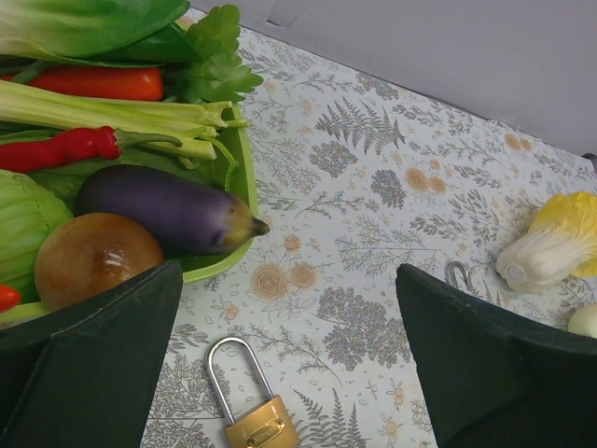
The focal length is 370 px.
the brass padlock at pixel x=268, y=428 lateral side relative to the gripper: left
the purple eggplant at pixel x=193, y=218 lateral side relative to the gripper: left
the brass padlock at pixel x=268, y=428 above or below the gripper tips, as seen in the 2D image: below
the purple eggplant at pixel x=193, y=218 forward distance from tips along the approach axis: 9.3 centimetres
